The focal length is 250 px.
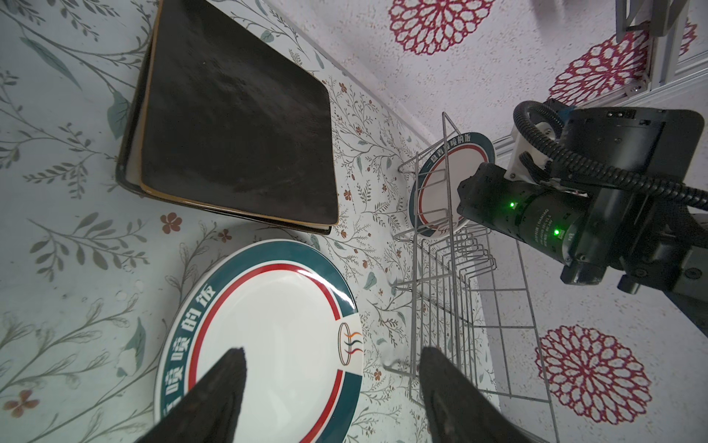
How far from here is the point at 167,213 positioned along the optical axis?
211 mm

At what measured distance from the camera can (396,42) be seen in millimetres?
465

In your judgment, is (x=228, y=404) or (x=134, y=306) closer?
(x=228, y=404)

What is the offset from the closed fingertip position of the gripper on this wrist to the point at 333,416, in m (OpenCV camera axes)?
(0.002, 0.134, 0.154)

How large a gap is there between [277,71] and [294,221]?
0.178 metres

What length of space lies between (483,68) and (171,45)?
0.565m

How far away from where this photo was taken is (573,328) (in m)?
0.554

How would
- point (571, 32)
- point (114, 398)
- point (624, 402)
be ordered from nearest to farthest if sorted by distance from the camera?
point (114, 398) → point (571, 32) → point (624, 402)

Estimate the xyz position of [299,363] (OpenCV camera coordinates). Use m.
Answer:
(-0.034, 0.141, 0.260)

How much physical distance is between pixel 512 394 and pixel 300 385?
2.100 feet

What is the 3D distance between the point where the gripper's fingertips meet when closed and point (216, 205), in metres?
0.164

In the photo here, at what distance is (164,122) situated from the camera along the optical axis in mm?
198

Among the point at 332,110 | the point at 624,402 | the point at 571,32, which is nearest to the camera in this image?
the point at 332,110

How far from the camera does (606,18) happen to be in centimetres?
42.8

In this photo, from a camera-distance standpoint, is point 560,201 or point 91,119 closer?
point 91,119

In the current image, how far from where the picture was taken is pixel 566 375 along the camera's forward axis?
1.798ft

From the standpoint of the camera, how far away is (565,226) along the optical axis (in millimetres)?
202

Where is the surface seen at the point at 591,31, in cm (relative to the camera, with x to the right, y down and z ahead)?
(46.8, -31.7, 44.7)

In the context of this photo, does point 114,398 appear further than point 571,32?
No

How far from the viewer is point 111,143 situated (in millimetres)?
196

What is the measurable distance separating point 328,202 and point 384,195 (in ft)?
0.582

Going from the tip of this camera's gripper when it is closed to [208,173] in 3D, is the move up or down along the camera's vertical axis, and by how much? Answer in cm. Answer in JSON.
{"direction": "up", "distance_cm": 8.8}

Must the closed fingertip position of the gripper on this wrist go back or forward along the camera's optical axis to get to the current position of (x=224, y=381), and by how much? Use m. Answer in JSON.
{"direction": "back", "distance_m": 0.019}

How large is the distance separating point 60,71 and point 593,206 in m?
0.417

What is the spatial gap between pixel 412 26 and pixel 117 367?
573mm

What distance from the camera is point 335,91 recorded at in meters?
0.422

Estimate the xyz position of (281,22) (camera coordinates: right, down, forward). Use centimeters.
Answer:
(-7.7, -27.7, 37.2)
